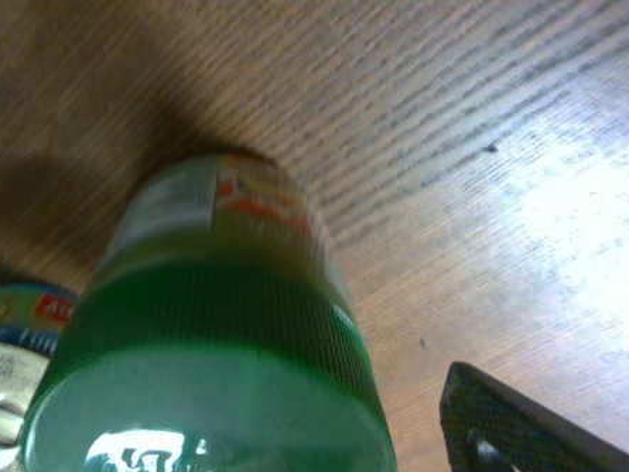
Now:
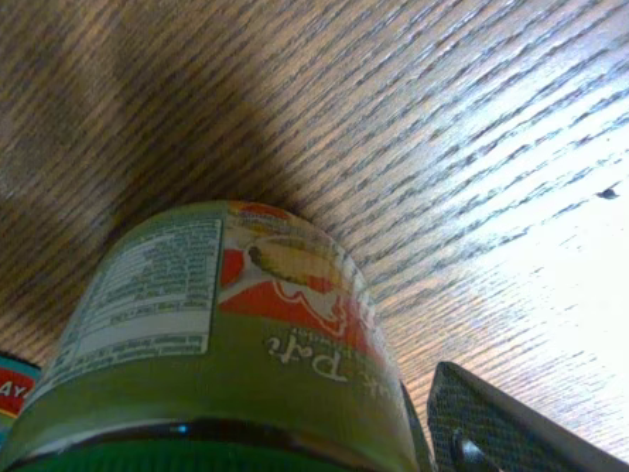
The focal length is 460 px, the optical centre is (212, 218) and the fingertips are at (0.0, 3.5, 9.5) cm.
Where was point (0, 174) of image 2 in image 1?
[55, 139]
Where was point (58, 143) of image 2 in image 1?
[99, 116]
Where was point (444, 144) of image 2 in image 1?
[375, 113]
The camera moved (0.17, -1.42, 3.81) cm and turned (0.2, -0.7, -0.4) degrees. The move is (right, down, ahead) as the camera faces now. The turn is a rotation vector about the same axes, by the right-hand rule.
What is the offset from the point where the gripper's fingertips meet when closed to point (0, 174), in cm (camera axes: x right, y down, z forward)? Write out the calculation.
In image 1: (55, 139)
Lens distortion: small
With the camera's turn undone = (55, 139) rotated by (-0.2, 0.7, 0.4) degrees = (62, 140)
Shift in x = 62 - 0 = 62 px
Pixels from centre = 62 - 212 = -150 px
Depth = (focal length * move right - pixels from centre * move ahead) / shift = (460 * 0.17 - (-150) * 3.81) / 62 = (78.2 - (-571.5)) / 62 = 649.7 / 62 = 10.5 cm
Right of the camera = (x - centre x) * depth / focal length = (0 - 212) * 10.5 / 460 = -4.8 cm
Down from the camera = (y - centre y) * depth / focal length = (174 - 218) * 10.5 / 460 = -1.0 cm
Offset = (right, down, depth) - fingertips = (-4.8, -1.0, 10.5) - (0.0, 3.5, 9.5) = (-4.8, -4.5, 1.0) cm
Would the fingertips close on that exact spot? no
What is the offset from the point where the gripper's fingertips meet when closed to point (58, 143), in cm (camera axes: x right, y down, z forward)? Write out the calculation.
In image 1: (99, 116)
Lens distortion: small
With the camera's turn undone = (99, 116) rotated by (-0.2, 0.7, 0.4) degrees = (106, 117)
Shift in x = 106 - 58 = 48 px
Pixels from centre = 106 - 212 = -106 px
Depth = (focal length * move right - pixels from centre * move ahead) / shift = (460 * 0.17 - (-106) * 3.81) / 48 = (78.2 - (-403.86)) / 48 = 482.06 / 48 = 10.0 cm
Right of the camera = (x - centre x) * depth / focal length = (58 - 212) * 10.0 / 460 = -3.3 cm
Down from the camera = (y - centre y) * depth / focal length = (143 - 218) * 10.0 / 460 = -1.6 cm
Offset = (right, down, depth) - fingertips = (-3.3, -1.6, 10.0) - (0.0, 3.5, 9.5) = (-3.3, -5.1, 0.5) cm
Would the fingertips close on that exact spot? no
